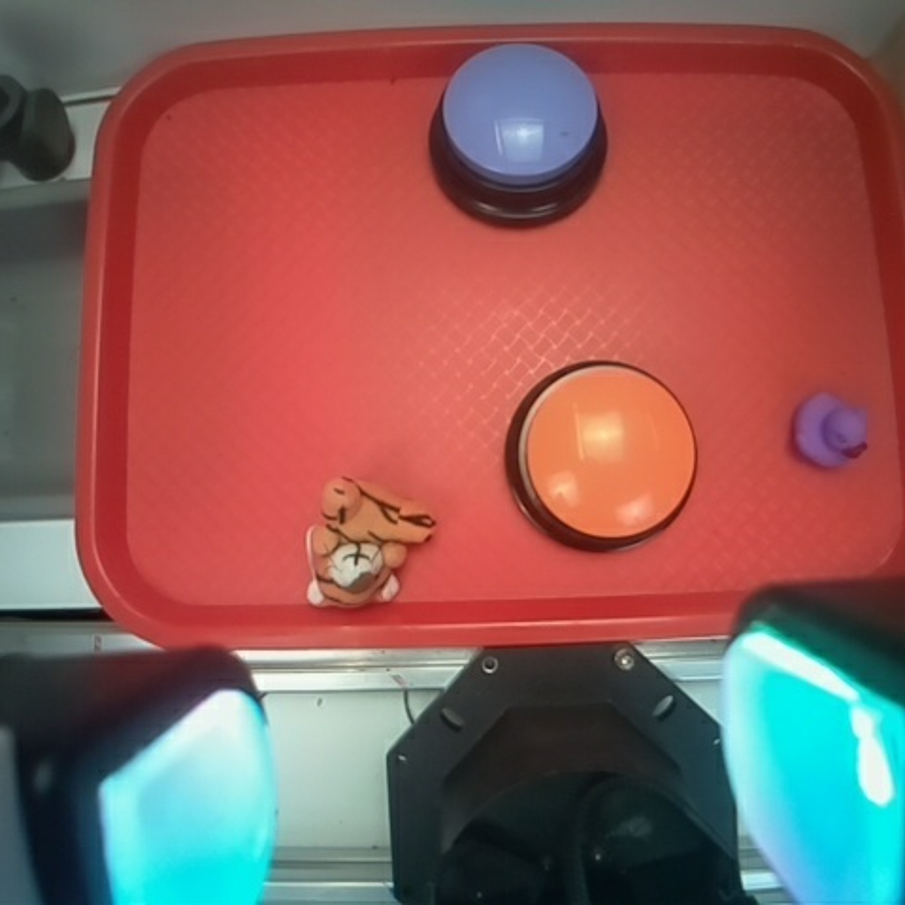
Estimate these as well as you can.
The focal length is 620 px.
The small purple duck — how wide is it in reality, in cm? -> 3
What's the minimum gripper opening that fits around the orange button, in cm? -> 8
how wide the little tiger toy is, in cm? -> 5
